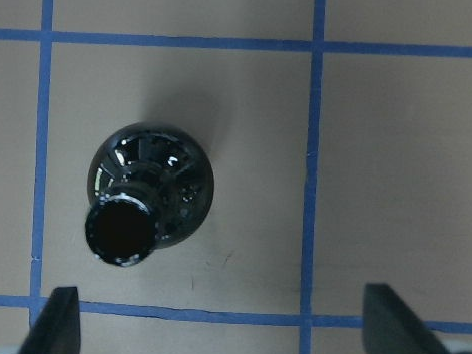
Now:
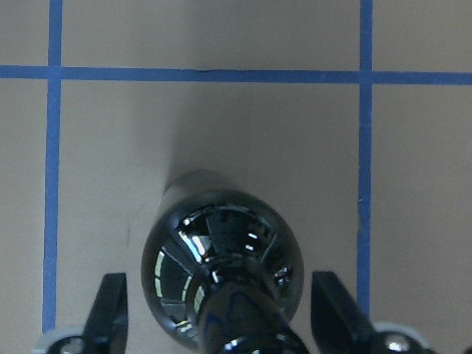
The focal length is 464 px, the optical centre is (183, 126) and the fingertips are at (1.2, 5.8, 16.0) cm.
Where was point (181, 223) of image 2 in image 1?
[120, 143]
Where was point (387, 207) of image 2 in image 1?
[332, 162]
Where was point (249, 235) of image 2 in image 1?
[171, 157]
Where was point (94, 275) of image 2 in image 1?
[76, 210]
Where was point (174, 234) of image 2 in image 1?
[112, 152]
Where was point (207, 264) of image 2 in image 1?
[129, 166]
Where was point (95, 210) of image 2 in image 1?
[78, 154]
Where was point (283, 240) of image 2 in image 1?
[199, 166]
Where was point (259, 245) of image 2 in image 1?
[177, 165]
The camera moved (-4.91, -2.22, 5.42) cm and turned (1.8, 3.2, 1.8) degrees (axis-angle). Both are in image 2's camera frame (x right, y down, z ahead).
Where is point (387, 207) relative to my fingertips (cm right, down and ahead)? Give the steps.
Same point in image 1: (332, 162)
Lens distortion: small
Corrected for the turn = (332, 162) rotated by (-1.8, -3.2, -1.8) degrees = (306, 172)
Shift in x = 306 − 387 = -81 px
Pixels from centre = 306 − 183 = 123 px
Depth = (focal length × move right − pixels from centre × move ahead) ÷ shift = (464 × (-4.91) − 123 × 5.42) ÷ (-81) = (-2278.24 − 666.66) ÷ (-81) = -2944.9 ÷ (-81) = 36.4 cm
Right of the camera = (x − centre x) × depth ÷ focal length = (387 − 183) × 36.4 ÷ 464 = 16.0 cm
Down from the camera = (y − centre y) × depth ÷ focal length = (207 − 126) × 36.4 ÷ 464 = 6.4 cm
Offset = (right, down, depth) − fingertips = (16.0, 6.4, 36.4) − (1.2, 5.8, 16.0) = (14.8, 0.6, 20.4) cm
Would closing now pinch that exact spot? no
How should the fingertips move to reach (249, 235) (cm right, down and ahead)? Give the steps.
Same point in image 1: (171, 157)
Lens distortion: small
Corrected for the turn = (171, 157) rotated by (-1.8, -3.2, -1.8) degrees = (146, 173)
Shift in x = 146 − 249 = -103 px
Pixels from centre = 146 − 183 = -37 px
Depth = (focal length × move right − pixels from centre × move ahead) ÷ shift = (464 × (-4.91) − (-37) × 5.42) ÷ (-103) = (-2278.24 − (-200.54)) ÷ (-103) = -2077.7 ÷ (-103) = 20.2 cm
Right of the camera = (x − centre x) × depth ÷ focal length = (249 − 183) × 20.2 ÷ 464 = 2.9 cm
Down from the camera = (y − centre y) × depth ÷ focal length = (235 − 126) × 20.2 ÷ 464 = 4.7 cm
Offset = (right, down, depth) − fingertips = (2.9, 4.7, 20.2) − (1.2, 5.8, 16.0) = (1.7, -1.1, 4.2) cm
Would closing now pinch that exact spot? no
